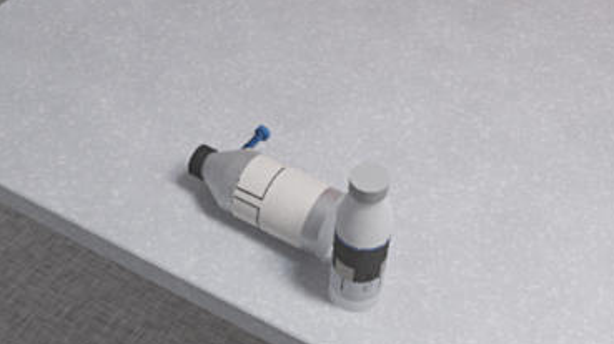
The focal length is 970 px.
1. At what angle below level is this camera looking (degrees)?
46
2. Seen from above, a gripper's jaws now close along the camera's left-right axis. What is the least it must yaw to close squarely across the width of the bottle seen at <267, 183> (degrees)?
61
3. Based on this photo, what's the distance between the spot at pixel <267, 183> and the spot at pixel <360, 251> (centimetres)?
11.5
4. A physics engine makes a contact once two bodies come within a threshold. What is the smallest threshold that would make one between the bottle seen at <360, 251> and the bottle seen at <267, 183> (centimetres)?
1.7
